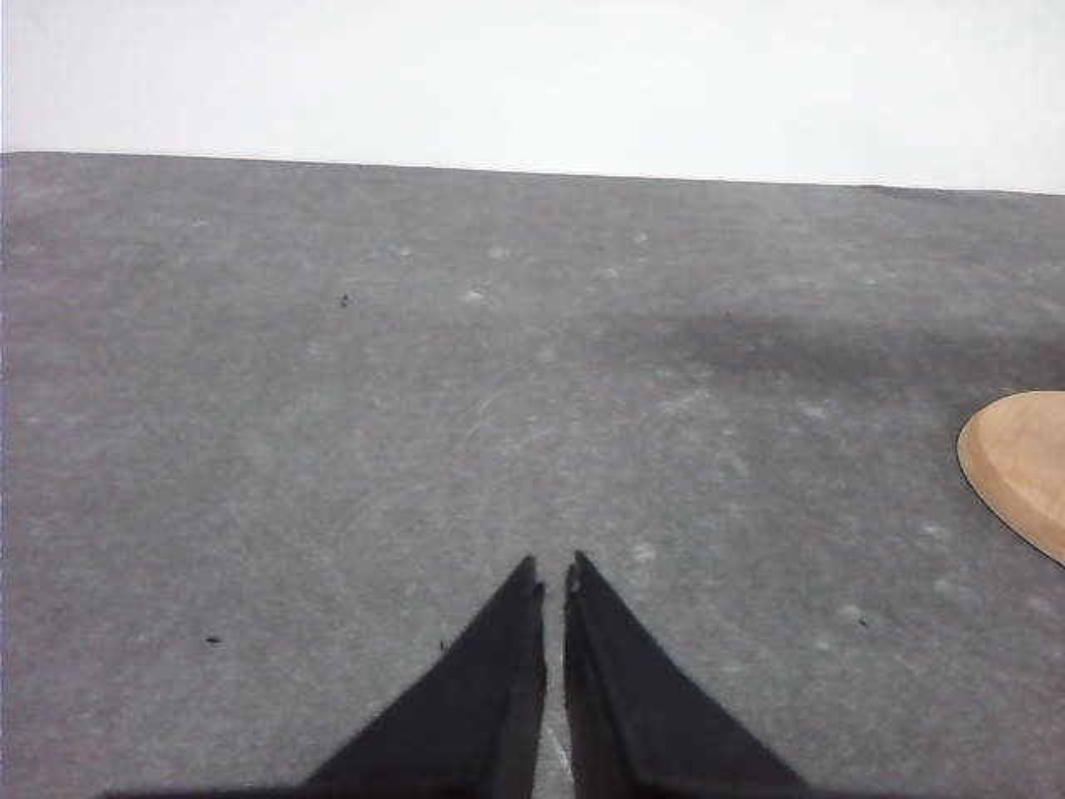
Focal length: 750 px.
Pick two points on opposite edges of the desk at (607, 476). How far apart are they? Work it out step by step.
Physical span: about 40.5 cm
Opposite edges: (12, 476), (960, 476)
Apparent span = 960 - 12 = 948 px
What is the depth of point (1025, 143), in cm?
72.6
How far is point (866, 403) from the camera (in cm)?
39.7
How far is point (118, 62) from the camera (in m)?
0.623
